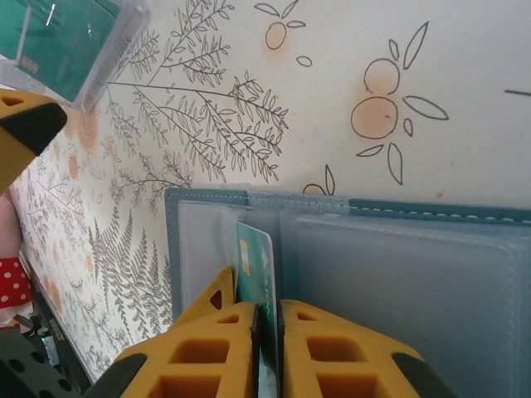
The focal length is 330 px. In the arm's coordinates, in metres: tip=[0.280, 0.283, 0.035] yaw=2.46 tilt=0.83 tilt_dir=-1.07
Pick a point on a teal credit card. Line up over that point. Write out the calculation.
Teal credit card: pixel (255, 264)
Going straight down, the gripper lands at: (301, 299)
Error right in the image ≈ -0.010 m
Error up in the image ≈ 0.012 m
Image right, in the arm's axes = (cos(yaw), sin(yaw)) = (cos(2.46), sin(2.46)) = (-0.777, 0.630)
Image up, in the arm's axes = (-sin(yaw), cos(yaw)) = (-0.630, -0.777)
Move = error right × image right + error up × image up = -0.010 × (-0.777, 0.630) + 0.012 × (-0.630, -0.777) = (0.000, -0.016) m
Goal = tip + move = (0.280, 0.283) + (0.000, -0.016) = (0.280, 0.267) m
Distance to move = √(0.000² + (-0.016)²) = 0.016 m
Lined up before the move (within 0.02 m)? 0.016 < 0.02, so yes
